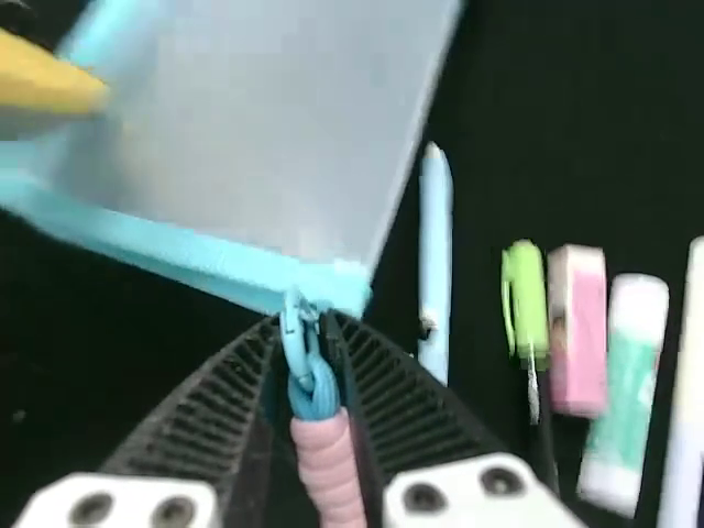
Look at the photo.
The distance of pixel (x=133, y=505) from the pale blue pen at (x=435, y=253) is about 0.148 m.
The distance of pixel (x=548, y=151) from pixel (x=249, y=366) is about 0.172 m.
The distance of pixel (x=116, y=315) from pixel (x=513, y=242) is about 0.159 m.
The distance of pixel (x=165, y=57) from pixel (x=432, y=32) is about 0.120 m.
